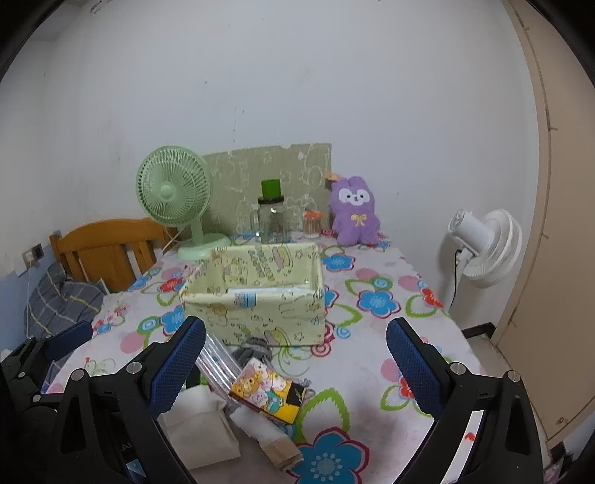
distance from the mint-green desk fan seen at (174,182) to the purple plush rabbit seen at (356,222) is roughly 47 cm
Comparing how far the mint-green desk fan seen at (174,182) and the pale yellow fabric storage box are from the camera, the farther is the mint-green desk fan.
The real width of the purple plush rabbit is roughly 12 cm.
